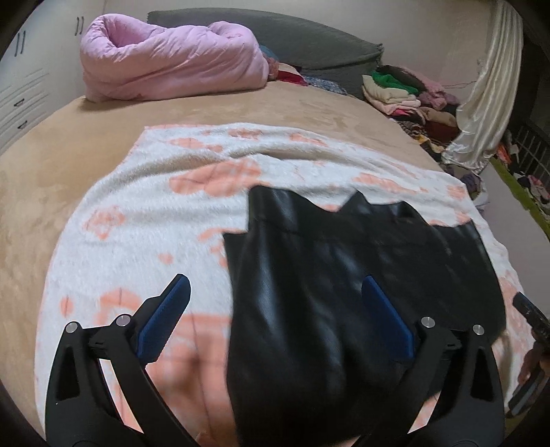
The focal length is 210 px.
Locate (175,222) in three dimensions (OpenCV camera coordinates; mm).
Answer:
(-112, 4, 224)

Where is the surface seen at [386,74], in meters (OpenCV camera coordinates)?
(0.870, -1.123, 1.179)

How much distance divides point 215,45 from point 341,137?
0.535 metres

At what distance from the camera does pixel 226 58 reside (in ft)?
1.914

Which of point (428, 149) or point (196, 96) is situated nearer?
point (196, 96)

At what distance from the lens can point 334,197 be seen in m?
0.321

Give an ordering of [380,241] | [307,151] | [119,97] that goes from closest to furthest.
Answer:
[380,241], [307,151], [119,97]

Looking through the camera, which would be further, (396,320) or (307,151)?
(307,151)

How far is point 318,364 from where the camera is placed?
11.9 centimetres

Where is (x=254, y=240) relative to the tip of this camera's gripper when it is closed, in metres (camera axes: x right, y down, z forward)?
(-0.014, -0.019, 0.034)

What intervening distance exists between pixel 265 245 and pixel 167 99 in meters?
0.720

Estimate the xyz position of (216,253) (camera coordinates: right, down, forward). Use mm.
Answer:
(-58, 34, 210)

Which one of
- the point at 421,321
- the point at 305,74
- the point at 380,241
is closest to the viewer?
the point at 421,321

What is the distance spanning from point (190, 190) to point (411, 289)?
0.950 feet

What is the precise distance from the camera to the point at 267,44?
1.258 m

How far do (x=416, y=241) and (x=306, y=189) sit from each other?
0.583 feet

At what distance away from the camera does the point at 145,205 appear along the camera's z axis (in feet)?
0.750

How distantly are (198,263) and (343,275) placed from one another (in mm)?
136

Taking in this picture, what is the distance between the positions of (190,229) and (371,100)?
69.59 inches

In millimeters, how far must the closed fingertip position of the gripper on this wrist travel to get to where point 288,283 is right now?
26

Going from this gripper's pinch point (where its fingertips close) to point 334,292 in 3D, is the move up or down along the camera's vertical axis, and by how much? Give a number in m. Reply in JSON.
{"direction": "down", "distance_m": 0.024}

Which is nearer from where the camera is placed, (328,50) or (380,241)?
(380,241)

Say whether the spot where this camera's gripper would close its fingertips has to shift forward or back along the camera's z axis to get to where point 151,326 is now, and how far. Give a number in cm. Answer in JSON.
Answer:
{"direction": "back", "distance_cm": 6.6}

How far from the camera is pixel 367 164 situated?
0.443m

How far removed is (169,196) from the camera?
248mm

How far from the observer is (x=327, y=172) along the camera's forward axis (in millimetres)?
377

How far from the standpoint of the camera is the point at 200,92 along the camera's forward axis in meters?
0.640
